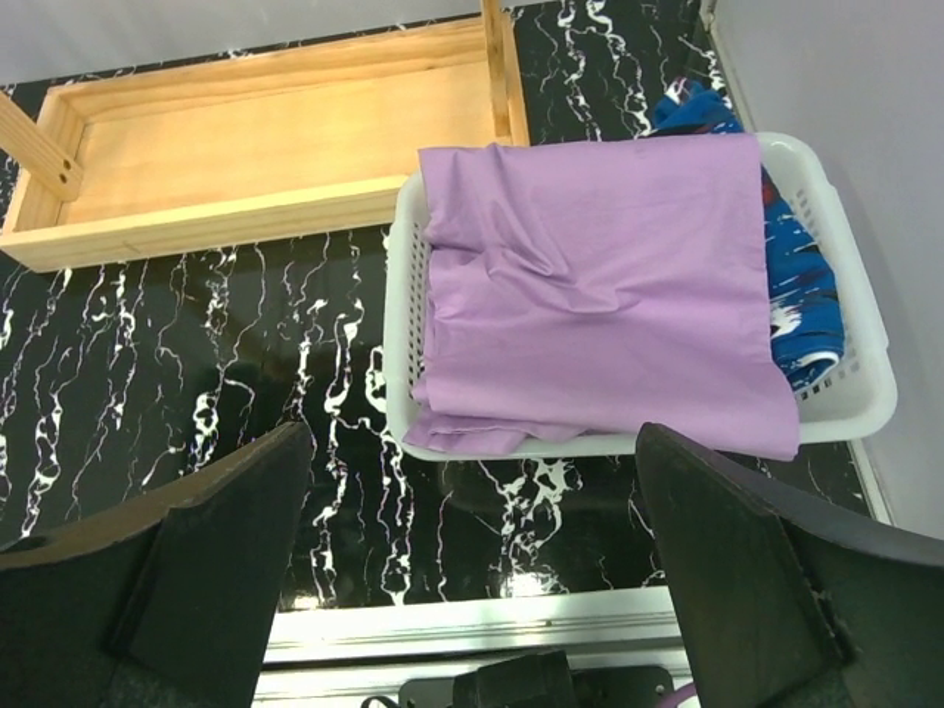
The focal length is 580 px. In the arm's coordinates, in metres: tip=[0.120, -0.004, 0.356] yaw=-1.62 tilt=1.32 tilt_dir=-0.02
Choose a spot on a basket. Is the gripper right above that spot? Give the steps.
Basket: at (850, 404)
Where the gripper would land: (531, 570)
Offset right in the image ≈ 0.230 m
Offset up in the image ≈ 0.095 m
Image right, in the arm's axes = (cos(yaw), sin(yaw)) = (cos(-1.62), sin(-1.62)) = (-0.049, -0.999)
Image up, in the arm's axes = (-sin(yaw), cos(yaw)) = (0.999, -0.049)
Move = offset right × image right + offset up × image up = 0.230 × (-0.049, -0.999) + 0.095 × (0.999, -0.049) = (0.084, -0.234) m
Target = tip + move = (0.120, -0.004) + (0.084, -0.234) = (0.204, -0.238) m
Length of the move = √(0.084² + (-0.234)²) = 0.249 m
Lined up (within 0.02 m)? 0.249 ≥ 0.02, so no
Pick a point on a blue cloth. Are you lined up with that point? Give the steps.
Blue cloth: at (807, 332)
Where the gripper would land: (531, 570)
Offset right in the image ≈ 0.207 m
Offset up in the image ≈ 0.144 m
Image right, in the arm's axes = (cos(yaw), sin(yaw)) = (cos(-1.62), sin(-1.62)) = (-0.049, -0.999)
Image up, in the arm's axes = (-sin(yaw), cos(yaw)) = (0.999, -0.049)
Move = offset right × image right + offset up × image up = 0.207 × (-0.049, -0.999) + 0.144 × (0.999, -0.049) = (0.134, -0.214) m
Target = tip + move = (0.120, -0.004) + (0.134, -0.214) = (0.254, -0.218) m
Length of the move = √(0.134² + (-0.214)²) = 0.252 m
Lined up (within 0.02 m)? 0.252 ≥ 0.02, so no
